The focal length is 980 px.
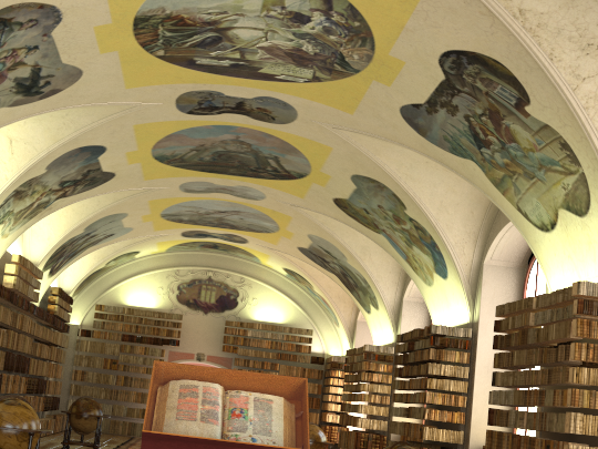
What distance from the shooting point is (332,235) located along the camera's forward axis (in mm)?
28310

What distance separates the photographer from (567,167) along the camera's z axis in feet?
48.2

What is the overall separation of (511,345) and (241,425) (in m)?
9.33

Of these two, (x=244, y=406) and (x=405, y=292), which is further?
(x=405, y=292)

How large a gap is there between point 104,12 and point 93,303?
81.2ft

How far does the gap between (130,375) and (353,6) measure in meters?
26.2

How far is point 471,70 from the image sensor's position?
14.5 meters

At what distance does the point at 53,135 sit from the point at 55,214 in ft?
26.7

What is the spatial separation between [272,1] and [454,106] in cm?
348

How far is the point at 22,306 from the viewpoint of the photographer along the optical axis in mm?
25486

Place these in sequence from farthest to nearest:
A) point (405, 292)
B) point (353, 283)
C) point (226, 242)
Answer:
point (226, 242), point (353, 283), point (405, 292)

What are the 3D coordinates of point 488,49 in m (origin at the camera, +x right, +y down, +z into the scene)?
(2.53, -2.34, 13.66)

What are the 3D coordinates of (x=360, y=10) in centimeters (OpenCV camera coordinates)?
(85, -300, 1414)

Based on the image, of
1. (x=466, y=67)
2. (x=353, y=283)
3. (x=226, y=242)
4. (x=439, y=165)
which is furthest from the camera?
(x=226, y=242)

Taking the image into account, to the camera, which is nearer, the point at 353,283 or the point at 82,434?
the point at 82,434

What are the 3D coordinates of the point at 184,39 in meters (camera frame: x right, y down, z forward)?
(-1.87, -3.00, 15.99)

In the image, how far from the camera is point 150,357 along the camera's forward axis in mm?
37802

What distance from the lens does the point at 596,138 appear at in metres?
13.6

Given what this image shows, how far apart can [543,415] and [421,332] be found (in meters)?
8.05

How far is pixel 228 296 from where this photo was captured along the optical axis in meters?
38.5

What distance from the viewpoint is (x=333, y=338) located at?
38.7 m

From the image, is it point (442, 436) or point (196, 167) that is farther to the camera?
point (196, 167)

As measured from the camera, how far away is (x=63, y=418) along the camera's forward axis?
33.3 metres
